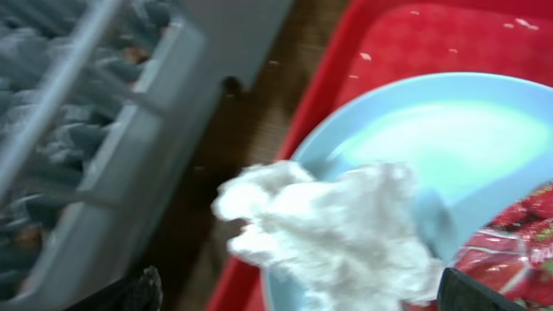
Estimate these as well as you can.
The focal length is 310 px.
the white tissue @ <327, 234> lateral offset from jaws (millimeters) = 12 right
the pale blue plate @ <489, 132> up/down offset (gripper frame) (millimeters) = 21 up
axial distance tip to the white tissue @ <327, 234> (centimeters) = 3.0
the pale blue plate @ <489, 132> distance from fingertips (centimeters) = 13.3
